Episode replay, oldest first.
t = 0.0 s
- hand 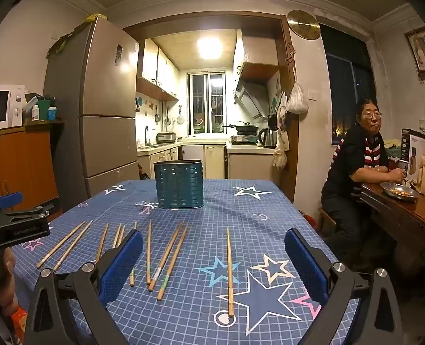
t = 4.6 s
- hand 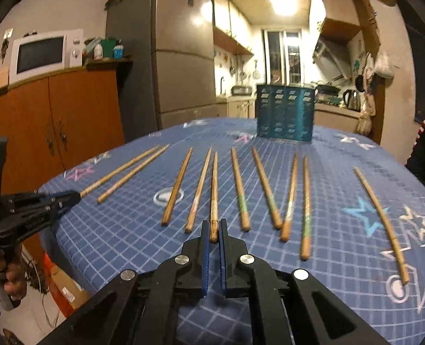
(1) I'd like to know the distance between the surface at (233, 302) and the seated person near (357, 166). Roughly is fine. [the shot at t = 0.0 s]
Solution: 93 cm
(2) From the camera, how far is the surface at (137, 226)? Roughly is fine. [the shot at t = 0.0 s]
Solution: 42 cm
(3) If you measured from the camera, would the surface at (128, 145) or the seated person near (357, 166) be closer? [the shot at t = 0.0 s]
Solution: the seated person near (357, 166)
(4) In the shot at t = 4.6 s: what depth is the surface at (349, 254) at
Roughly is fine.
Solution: 10 cm
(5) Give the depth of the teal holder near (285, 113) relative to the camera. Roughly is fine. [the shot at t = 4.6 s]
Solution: 37 cm
